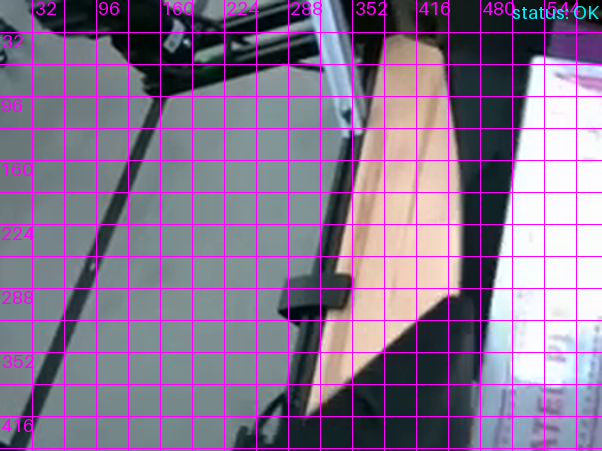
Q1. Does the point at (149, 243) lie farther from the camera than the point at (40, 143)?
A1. no

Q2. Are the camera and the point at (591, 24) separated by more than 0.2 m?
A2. no

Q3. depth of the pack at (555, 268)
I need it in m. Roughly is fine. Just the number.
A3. 0.1

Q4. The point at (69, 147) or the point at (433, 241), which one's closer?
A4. point at (433, 241)

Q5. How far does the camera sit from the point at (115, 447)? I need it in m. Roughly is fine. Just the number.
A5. 1.9

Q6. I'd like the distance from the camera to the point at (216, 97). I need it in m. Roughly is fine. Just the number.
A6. 2.4

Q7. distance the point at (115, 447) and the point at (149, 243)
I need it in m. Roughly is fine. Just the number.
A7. 0.6

